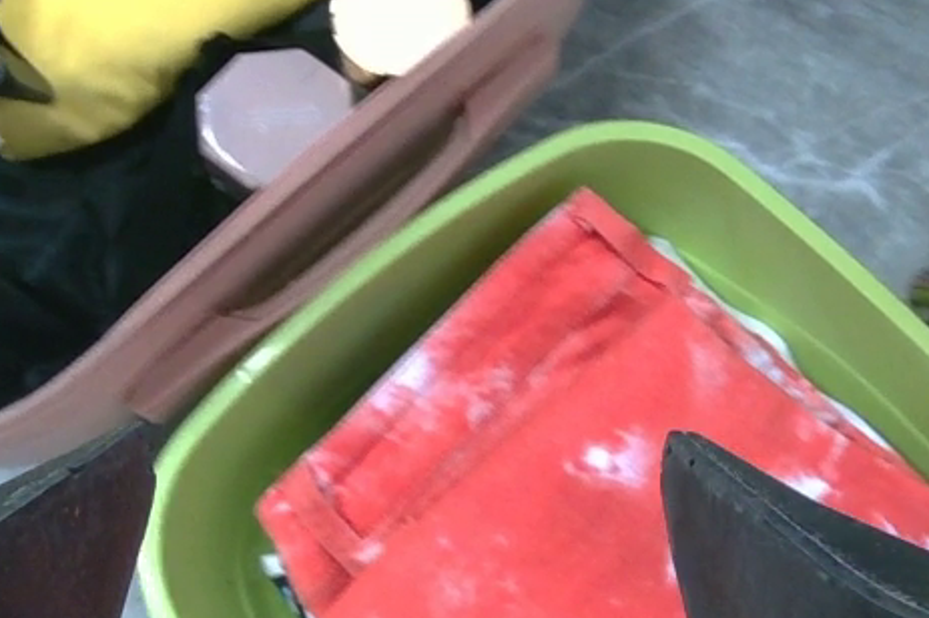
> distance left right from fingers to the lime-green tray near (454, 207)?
About 1.2 cm right, I think.
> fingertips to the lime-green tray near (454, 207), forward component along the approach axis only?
Approx. 17.0 cm.
